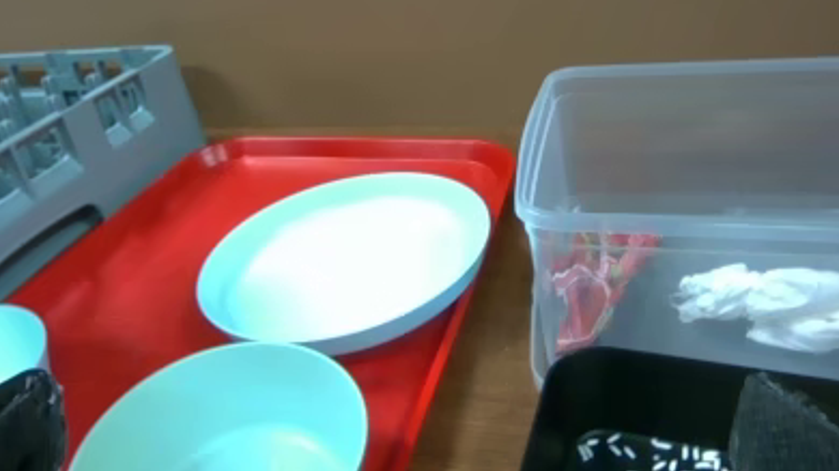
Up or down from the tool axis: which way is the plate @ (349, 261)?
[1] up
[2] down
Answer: [2]
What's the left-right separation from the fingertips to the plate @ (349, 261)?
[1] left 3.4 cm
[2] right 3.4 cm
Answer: [1]
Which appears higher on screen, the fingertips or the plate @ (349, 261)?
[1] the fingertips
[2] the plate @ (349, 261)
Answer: [2]
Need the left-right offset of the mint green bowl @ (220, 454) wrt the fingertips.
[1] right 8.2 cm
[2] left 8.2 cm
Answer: [2]
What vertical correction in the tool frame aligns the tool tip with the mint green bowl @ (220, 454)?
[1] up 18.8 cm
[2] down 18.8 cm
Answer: [2]
